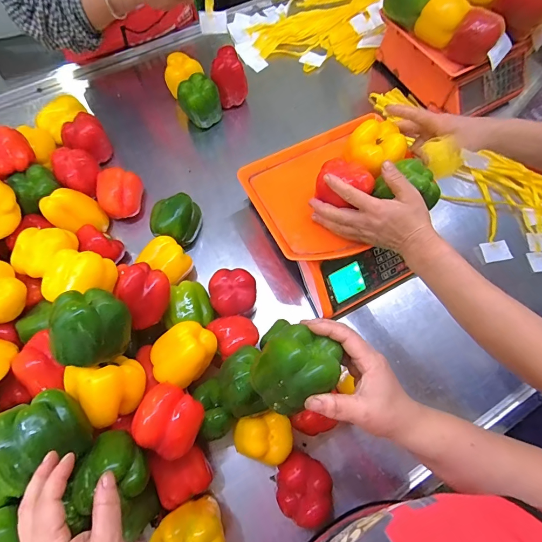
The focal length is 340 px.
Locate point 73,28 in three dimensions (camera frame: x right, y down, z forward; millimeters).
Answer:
(-355, -436, 609)

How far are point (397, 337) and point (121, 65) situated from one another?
3.001 feet

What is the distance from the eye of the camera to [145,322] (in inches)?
19.89

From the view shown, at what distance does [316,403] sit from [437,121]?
1.418 ft

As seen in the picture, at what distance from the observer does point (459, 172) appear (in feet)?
2.402

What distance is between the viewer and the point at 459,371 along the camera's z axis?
578 millimetres

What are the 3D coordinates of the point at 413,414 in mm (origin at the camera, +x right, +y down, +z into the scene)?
(140, 142, 333)

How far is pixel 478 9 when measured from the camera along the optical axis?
2.006 ft

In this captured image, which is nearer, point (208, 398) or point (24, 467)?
point (24, 467)

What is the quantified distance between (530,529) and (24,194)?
74.5 centimetres

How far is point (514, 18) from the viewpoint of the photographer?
2.041 ft

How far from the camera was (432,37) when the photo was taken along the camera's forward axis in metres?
0.671

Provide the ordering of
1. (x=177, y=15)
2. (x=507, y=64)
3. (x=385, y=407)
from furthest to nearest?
(x=177, y=15)
(x=507, y=64)
(x=385, y=407)

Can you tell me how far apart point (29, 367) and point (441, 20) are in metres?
0.910

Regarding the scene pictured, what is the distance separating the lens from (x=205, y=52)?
89.7 cm

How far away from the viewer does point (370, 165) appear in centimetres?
51.0

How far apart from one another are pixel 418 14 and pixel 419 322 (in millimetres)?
602

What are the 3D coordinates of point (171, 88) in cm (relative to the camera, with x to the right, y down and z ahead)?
(-21.2, -38.9, 72.2)

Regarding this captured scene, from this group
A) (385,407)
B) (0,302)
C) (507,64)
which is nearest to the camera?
(385,407)

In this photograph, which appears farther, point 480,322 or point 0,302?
point 0,302

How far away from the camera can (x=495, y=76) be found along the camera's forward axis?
738 mm

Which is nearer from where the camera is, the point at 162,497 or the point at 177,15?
the point at 162,497

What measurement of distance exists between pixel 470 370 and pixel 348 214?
35.2 cm
